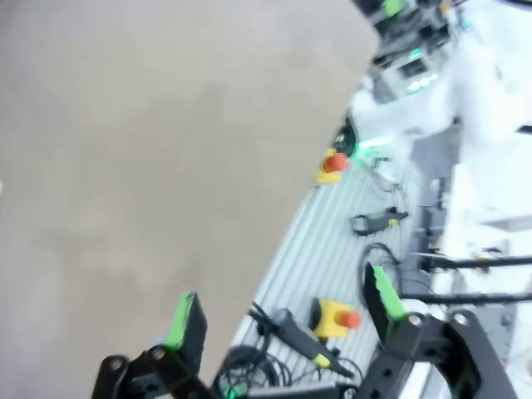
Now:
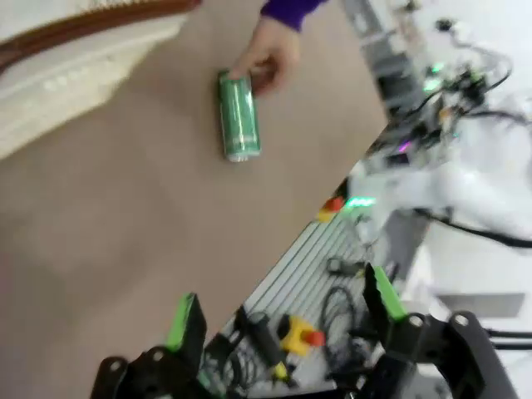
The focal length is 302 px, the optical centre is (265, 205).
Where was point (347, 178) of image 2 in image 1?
[351, 119]
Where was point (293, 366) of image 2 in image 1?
[338, 351]
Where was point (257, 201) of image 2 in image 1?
[217, 213]
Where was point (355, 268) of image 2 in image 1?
[385, 217]
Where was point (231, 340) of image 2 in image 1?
[258, 348]
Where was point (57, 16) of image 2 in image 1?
out of view
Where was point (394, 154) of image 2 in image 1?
[408, 61]
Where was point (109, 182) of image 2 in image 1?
[37, 271]
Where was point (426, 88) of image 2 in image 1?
out of view
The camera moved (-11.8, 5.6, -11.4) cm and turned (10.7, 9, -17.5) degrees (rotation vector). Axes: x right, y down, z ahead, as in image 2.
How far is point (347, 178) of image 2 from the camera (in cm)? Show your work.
Match in image 1: (351, 119)
Lens distortion: small
With the camera's turn undone = (351, 119) rotated by (-10.7, -9, 17.5) degrees = (313, 199)
Shift in x = 313 - 347 = -34 px
Pixels from centre = 313 - 265 = 48 px
Depth = (focal length * move right - pixels from centre * move ahead) / shift = (302 * (-11.8) - 48 * (-11.4)) / (-34) = (-3563.6 - (-547.2)) / (-34) = -3016.4 / (-34) = 88.7 cm
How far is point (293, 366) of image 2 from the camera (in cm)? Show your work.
Match in image 1: (338, 351)
Lens distortion: too large to triangulate
Depth: about 64.9 cm
